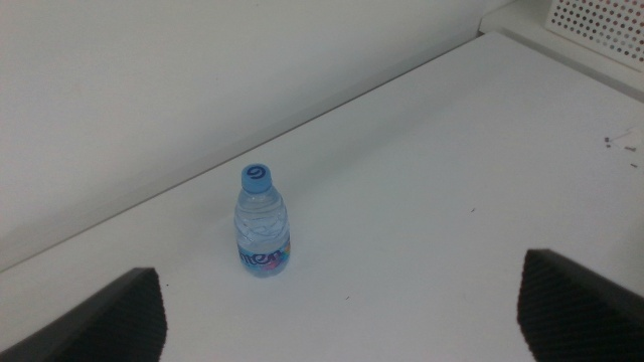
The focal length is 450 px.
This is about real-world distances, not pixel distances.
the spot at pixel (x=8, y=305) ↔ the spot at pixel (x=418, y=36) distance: 80.8 cm
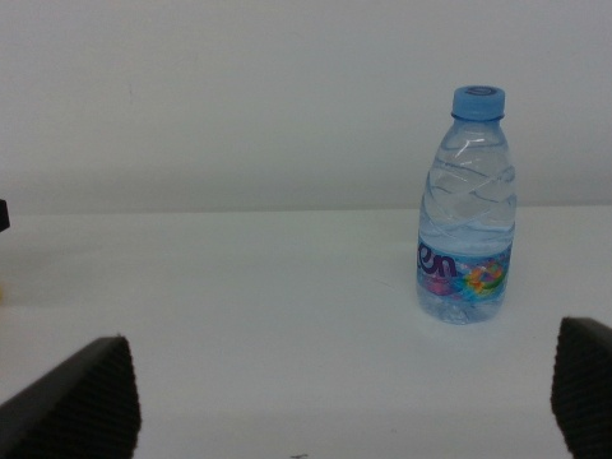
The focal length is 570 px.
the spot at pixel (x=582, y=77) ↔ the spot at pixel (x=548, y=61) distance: 4.0 cm
